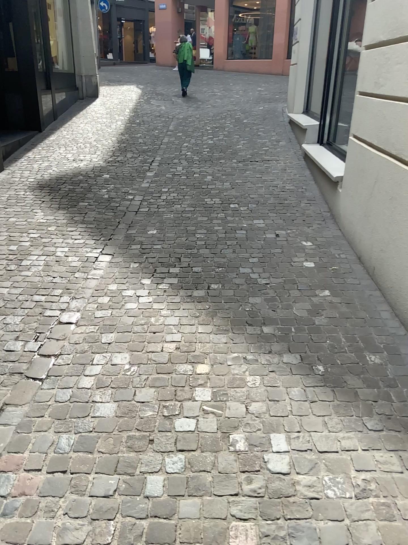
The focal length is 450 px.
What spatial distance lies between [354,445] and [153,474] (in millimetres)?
864

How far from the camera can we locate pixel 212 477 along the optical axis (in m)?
1.80

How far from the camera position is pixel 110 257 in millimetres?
3854

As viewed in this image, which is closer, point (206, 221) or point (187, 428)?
point (187, 428)

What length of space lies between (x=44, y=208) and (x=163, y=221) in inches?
54.7

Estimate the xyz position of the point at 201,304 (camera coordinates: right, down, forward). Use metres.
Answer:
(-0.01, 0.26, 3.11)

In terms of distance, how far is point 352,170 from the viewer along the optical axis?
12.9 ft

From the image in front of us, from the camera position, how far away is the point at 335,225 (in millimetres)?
4469

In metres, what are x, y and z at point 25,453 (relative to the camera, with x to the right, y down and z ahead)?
(-0.75, 0.79, 1.91)

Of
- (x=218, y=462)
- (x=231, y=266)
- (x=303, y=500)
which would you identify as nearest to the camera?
(x=303, y=500)

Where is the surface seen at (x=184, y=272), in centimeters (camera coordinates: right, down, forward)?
(-15, 5, 359)

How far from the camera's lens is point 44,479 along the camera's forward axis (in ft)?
5.90

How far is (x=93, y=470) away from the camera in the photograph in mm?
1828

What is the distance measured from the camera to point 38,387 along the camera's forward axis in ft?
7.55

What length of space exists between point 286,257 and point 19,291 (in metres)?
2.14

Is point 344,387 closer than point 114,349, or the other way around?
point 344,387

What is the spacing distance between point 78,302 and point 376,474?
2.13 metres

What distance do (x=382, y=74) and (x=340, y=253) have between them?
56.5 inches

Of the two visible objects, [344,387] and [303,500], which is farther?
[344,387]

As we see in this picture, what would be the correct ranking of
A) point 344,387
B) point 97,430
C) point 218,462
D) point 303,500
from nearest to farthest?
1. point 303,500
2. point 218,462
3. point 97,430
4. point 344,387

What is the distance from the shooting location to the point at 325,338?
2717 mm

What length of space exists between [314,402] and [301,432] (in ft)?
0.73

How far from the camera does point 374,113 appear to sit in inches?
135
